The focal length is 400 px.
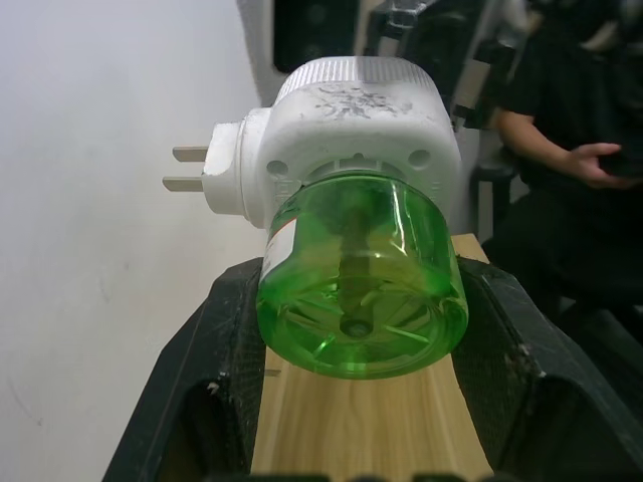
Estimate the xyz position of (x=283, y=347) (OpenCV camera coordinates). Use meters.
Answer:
(-0.008, 0.021, 0.078)

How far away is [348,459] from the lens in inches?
11.76

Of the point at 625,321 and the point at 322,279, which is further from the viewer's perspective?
the point at 625,321

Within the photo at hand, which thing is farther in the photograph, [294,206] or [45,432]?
[45,432]

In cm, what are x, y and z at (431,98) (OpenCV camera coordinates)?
(2.9, -3.7, 10.4)

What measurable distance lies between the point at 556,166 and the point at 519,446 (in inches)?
37.80

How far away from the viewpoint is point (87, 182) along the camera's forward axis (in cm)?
25.2

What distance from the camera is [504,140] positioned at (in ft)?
2.985

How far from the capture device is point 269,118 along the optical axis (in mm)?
95

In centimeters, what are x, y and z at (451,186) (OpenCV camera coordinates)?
(3.1, -1.3, 9.5)

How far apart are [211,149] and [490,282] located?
0.251 ft

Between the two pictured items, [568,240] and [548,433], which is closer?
[548,433]

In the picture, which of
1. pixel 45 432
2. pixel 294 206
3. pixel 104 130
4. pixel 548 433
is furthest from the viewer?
pixel 104 130

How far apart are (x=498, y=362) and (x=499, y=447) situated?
0.049ft

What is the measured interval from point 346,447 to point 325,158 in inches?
11.19

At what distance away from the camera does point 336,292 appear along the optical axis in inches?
2.71

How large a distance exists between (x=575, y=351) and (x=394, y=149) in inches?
2.04

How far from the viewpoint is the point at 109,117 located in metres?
0.284

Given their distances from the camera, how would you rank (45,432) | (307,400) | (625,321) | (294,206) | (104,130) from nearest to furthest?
(294,206) → (45,432) → (104,130) → (307,400) → (625,321)

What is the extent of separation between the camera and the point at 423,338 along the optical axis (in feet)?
0.250

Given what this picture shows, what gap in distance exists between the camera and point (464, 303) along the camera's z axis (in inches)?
2.82

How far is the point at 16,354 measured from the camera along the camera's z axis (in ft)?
0.611

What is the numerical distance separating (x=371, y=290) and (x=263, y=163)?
0.135 feet
